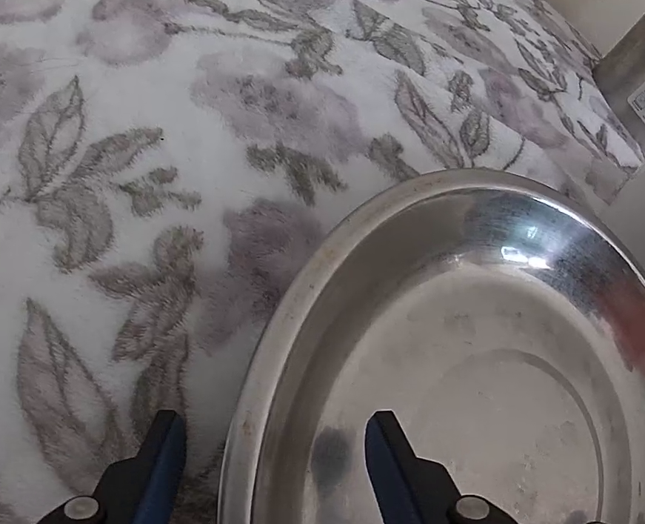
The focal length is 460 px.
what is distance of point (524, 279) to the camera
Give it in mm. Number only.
186
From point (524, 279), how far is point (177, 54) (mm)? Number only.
181
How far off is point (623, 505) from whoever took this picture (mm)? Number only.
160
